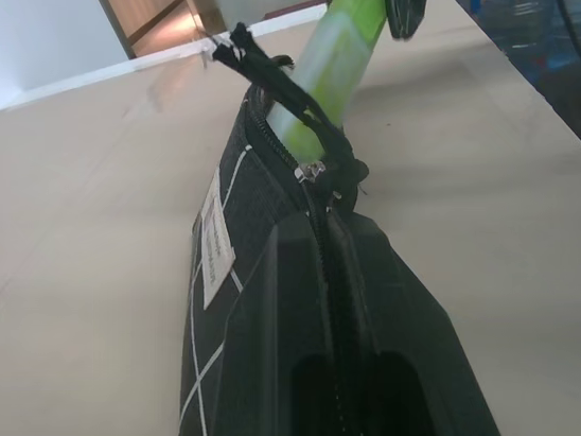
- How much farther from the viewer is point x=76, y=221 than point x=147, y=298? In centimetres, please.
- 10.6 cm
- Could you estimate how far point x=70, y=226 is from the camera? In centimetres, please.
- 35.3 cm
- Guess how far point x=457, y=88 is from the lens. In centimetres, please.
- 32.4 cm
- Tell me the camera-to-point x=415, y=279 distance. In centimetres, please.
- 7.1 cm
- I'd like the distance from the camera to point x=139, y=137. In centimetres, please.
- 45.3 cm
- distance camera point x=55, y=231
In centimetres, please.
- 35.3 cm
